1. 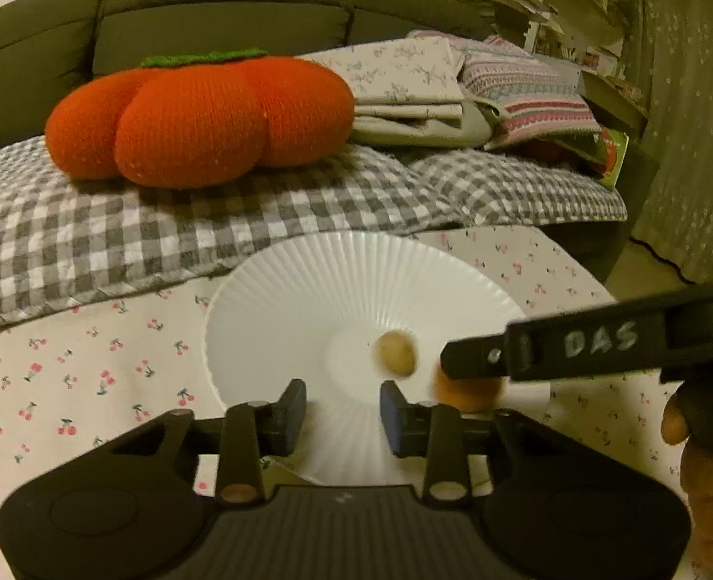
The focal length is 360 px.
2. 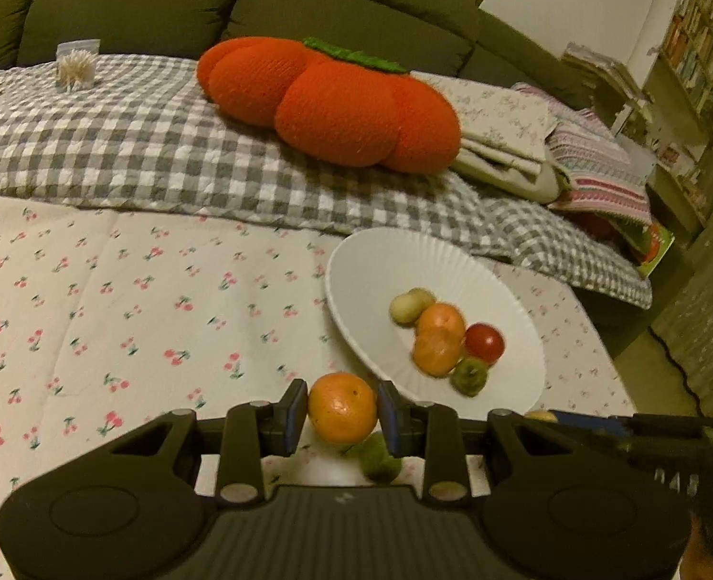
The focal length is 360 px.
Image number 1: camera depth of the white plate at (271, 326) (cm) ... 21.6
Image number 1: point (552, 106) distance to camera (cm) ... 51.9
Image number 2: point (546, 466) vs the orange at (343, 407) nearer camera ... point (546, 466)
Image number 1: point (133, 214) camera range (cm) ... 25.0
